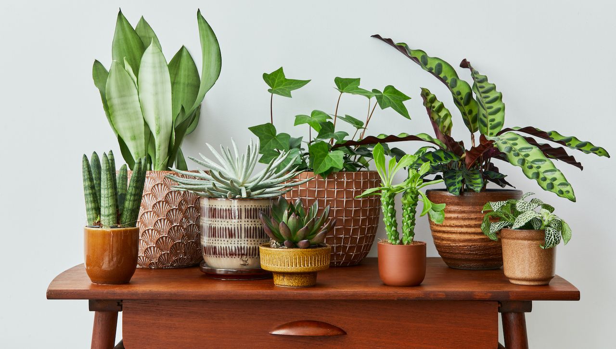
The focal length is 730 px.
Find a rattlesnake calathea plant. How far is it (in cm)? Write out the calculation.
Location: (490, 133)
Opposite edges: (374, 35), (573, 194)
Apparent size = √((573 - 374)² + (194 - 35)²) = 255 px
Physical size ≈ 42.6 cm
Depth = focal length × physical size / apparent size = 730 × 42.6 / 255 = 122.0 cm
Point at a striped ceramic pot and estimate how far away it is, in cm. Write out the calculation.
Location: (232, 232)
Opposite edges: (227, 269), (237, 198)
Apparent size = √((237 - 227)² + (269 - 198)²) = 72 px
Physical size ≈ 10.9 cm
Depth = focal length × physical size / apparent size = 730 × 10.9 / 72 = 110.5 cm
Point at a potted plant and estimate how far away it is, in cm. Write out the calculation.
Location: (159, 129)
Opposite edges: (142, 19), (170, 266)
Apparent size = √((170 - 142)² + (266 - 19)²) = 249 px
Physical size ≈ 42.1 cm
Depth = focal length × physical size / apparent size = 730 × 42.1 / 249 = 123.4 cm
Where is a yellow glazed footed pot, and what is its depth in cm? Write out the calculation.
Location: (294, 264)
Opposite edges: (261, 264), (329, 265)
Apparent size = √((329 - 261)² + (265 - 264)²) = 68 px
Physical size ≈ 9.9 cm
Depth = focal length × physical size / apparent size = 730 × 9.9 / 68 = 106.3 cm
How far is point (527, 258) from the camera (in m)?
1.083
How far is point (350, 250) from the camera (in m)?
1.260
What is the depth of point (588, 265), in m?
1.391
